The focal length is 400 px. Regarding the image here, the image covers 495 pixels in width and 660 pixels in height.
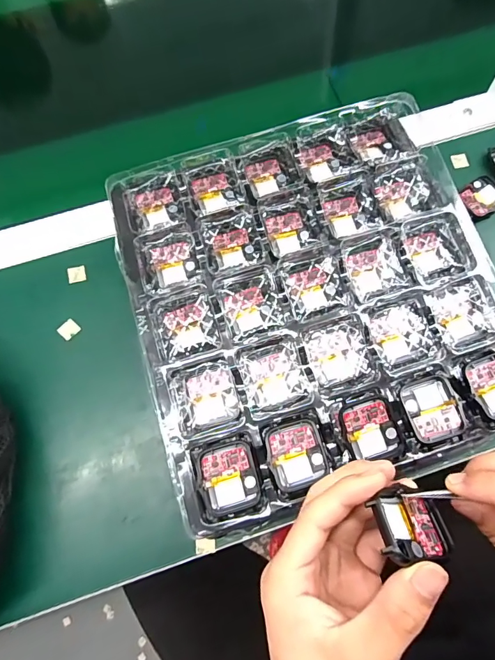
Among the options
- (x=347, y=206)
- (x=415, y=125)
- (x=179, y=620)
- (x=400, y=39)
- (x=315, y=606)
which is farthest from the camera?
(x=400, y=39)

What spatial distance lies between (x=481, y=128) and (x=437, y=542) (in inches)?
16.31

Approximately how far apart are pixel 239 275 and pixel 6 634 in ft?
3.599

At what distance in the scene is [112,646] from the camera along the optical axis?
0.926 metres

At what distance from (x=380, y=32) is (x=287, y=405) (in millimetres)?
1361

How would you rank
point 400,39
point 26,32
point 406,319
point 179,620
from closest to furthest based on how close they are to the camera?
1. point 406,319
2. point 179,620
3. point 26,32
4. point 400,39

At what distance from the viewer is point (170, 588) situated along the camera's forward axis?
1.694ft

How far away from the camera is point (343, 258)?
302mm

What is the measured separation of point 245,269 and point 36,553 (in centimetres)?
27.9

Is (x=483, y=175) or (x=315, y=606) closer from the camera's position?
(x=315, y=606)

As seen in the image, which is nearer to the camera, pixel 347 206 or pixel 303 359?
pixel 303 359

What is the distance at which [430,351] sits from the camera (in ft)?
0.932

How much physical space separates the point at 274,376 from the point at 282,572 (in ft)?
0.407

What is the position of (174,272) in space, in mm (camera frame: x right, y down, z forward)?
(-57, -47, 331)

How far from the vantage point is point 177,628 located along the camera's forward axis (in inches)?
19.68

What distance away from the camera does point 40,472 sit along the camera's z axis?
35.3 centimetres

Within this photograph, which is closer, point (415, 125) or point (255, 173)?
point (255, 173)

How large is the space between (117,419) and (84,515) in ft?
0.258

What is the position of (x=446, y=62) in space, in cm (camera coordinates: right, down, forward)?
(37.7, -50.5, 72.2)

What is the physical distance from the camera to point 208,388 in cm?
29.5

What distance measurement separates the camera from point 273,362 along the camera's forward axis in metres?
0.295

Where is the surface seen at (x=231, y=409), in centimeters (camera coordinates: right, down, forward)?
(-1.0, 5.6, 28.7)

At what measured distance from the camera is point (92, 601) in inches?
37.80
